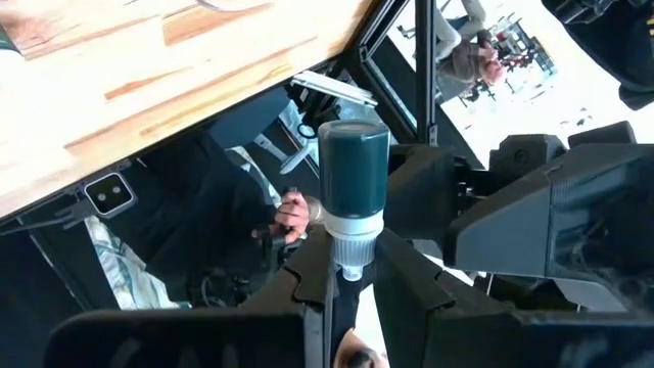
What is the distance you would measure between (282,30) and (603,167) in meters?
0.368

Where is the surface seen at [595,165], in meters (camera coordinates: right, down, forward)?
(0.088, -0.007, 0.109)

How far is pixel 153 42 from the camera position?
27.6cm

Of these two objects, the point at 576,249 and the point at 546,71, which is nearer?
the point at 576,249

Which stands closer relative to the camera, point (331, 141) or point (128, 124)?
point (331, 141)

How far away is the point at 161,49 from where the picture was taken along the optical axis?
0.291 metres

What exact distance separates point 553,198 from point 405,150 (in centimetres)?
9.8

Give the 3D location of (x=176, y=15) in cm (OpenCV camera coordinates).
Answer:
(-12.4, -13.9, 26.6)

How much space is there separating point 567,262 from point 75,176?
1.553 ft

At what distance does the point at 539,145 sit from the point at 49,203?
50.4 cm

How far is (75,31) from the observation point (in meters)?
0.221

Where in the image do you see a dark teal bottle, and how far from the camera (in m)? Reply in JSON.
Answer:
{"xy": [354, 179], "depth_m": 0.085}

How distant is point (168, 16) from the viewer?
262mm

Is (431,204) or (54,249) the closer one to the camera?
(431,204)

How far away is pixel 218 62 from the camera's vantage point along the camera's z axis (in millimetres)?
366

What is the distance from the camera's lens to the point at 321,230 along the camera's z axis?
0.101m

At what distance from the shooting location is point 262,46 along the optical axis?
15.65 inches

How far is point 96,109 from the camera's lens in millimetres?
307
